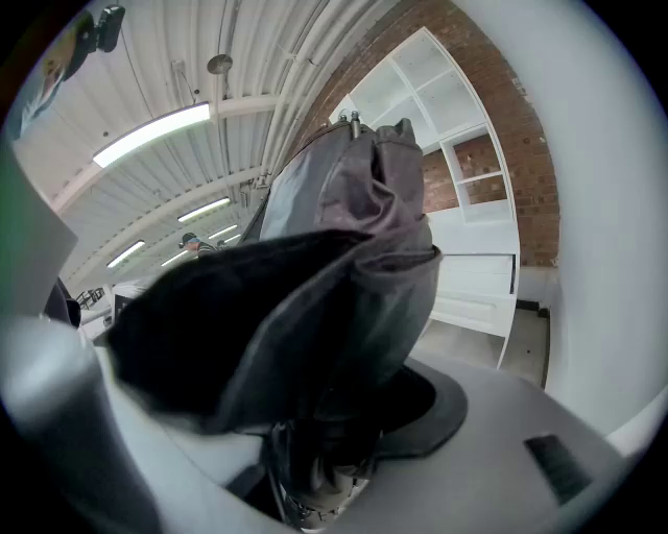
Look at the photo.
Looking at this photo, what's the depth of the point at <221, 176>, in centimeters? 267.4 centimeters
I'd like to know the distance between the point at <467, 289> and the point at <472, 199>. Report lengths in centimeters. 86.9 centimeters
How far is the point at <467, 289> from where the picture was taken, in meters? 0.455 meters
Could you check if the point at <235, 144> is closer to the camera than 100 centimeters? Nope
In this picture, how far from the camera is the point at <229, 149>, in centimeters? 205.1 centimeters
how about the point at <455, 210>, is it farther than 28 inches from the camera Yep
